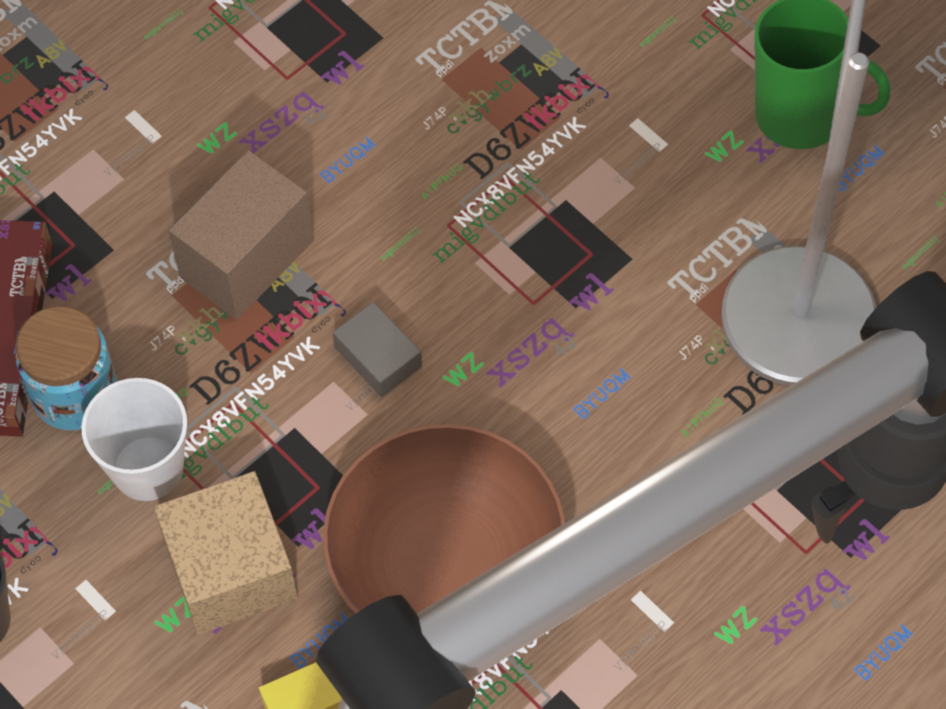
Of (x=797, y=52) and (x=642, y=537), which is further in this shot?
(x=797, y=52)

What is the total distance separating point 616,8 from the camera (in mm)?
2205

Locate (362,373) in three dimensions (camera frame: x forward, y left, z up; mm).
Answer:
(2032, 92, -15)

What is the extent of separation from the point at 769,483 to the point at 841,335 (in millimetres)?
555

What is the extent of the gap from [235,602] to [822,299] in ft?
1.82

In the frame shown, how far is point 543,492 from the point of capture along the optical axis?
1.95 metres

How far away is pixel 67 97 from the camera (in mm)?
2169

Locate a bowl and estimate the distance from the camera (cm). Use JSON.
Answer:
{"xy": [433, 514], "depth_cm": 198.1}

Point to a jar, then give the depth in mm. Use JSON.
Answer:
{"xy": [62, 364], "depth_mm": 1943}

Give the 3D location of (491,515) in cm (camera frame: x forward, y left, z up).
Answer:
(197.8, -1.5, -13.0)

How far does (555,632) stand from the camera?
6.360 feet

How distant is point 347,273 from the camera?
6.844 ft

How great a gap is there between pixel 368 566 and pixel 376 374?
16.3 cm

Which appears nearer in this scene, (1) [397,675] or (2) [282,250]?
(1) [397,675]

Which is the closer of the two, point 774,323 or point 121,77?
point 774,323

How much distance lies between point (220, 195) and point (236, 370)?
14.7 cm

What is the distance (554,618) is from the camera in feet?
4.73

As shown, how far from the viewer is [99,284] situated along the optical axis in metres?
2.08

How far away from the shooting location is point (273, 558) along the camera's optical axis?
1895 millimetres
